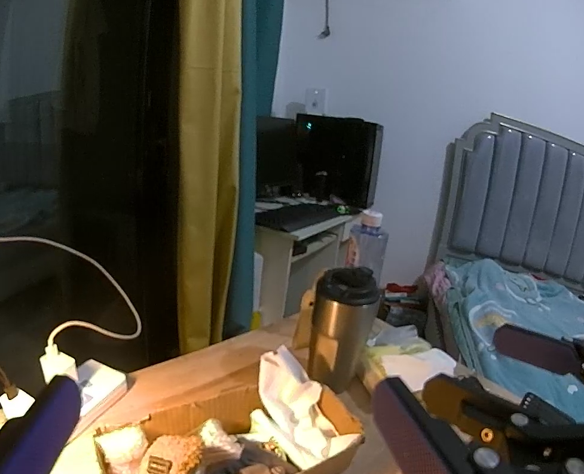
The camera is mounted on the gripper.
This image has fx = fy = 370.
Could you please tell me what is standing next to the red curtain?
There's no red curtain; they're yellow and teal.
which one is more distant pixel (179, 270) or pixel (463, 230)
Pixel (463, 230).
Depth reading at pixel (314, 411)? Write numbers in words.
Sixteen inches.
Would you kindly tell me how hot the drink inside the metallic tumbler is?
The photo can't show that.
checking depth order, pixel (131, 148) or the spot at (169, 469) nearer the camera?
The spot at (169, 469).
In the actual world, pixel (179, 270) is how far from the spot at (169, 469)? Write numbers in words.
Thirty inches.
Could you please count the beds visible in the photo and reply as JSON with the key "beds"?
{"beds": 1}
